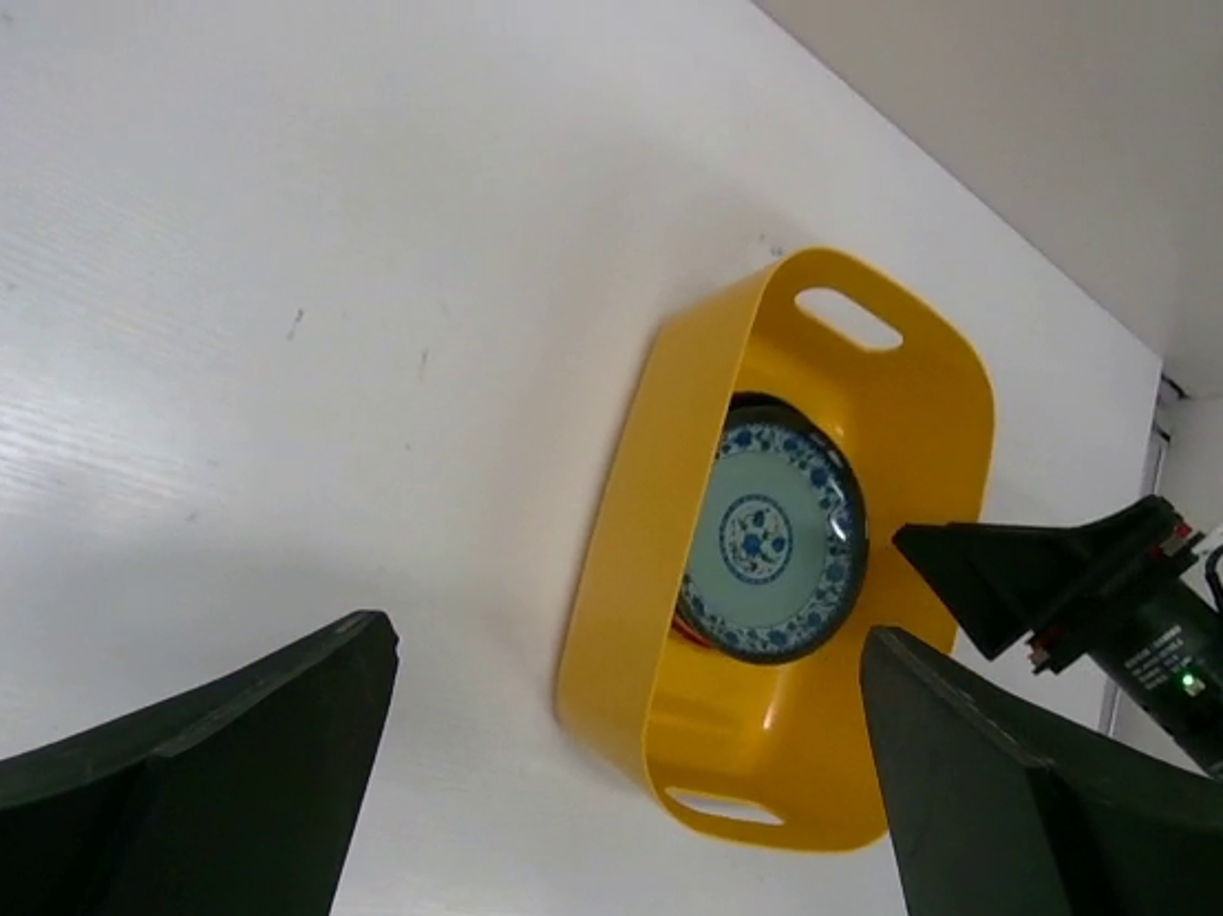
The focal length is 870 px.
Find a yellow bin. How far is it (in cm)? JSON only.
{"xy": [734, 740], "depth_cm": 57.4}
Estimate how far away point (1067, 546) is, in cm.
38.7
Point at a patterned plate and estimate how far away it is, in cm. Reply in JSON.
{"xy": [778, 557], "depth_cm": 52.7}
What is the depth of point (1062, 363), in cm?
78.4
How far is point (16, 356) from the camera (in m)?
0.352
